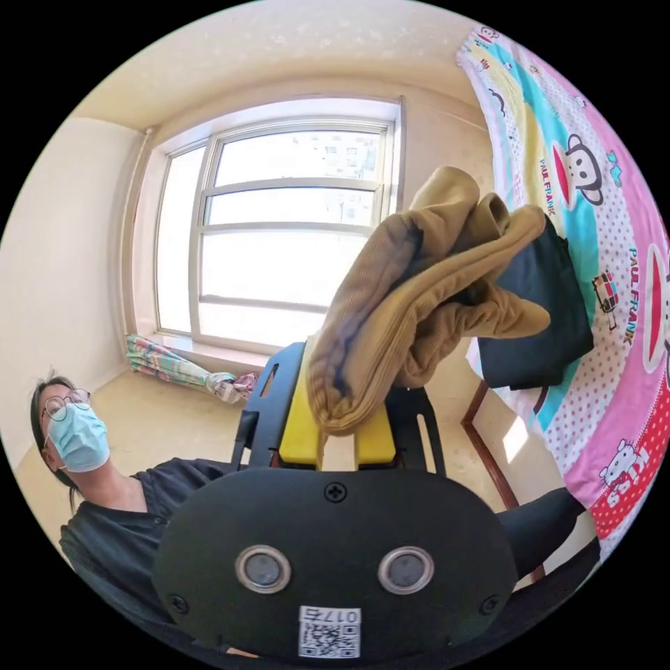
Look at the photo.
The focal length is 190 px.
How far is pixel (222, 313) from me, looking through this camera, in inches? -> 46.1
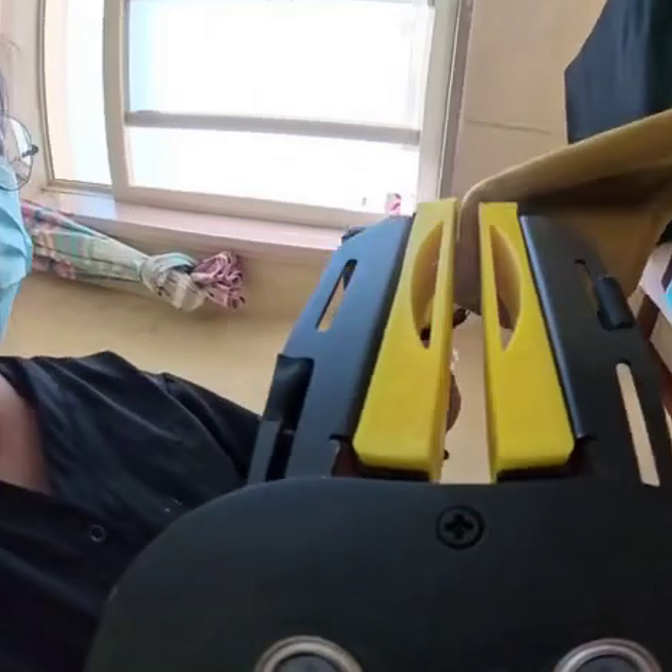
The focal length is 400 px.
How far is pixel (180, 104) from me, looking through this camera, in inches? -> 48.0
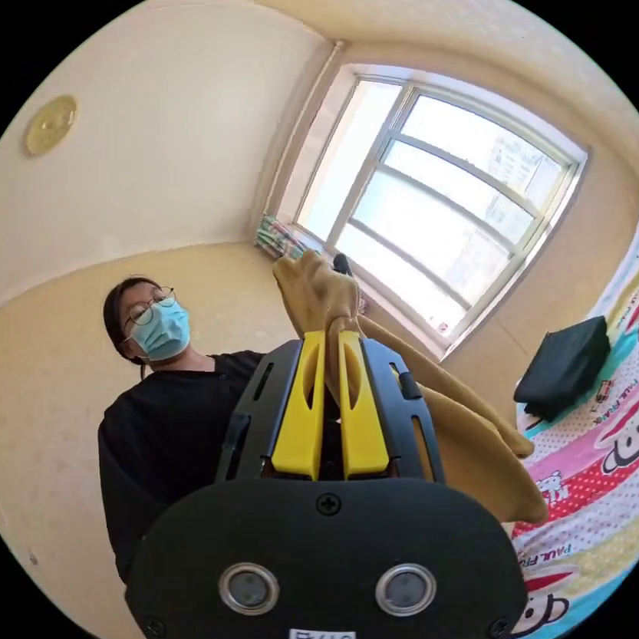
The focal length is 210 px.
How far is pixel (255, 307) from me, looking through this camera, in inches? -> 56.2
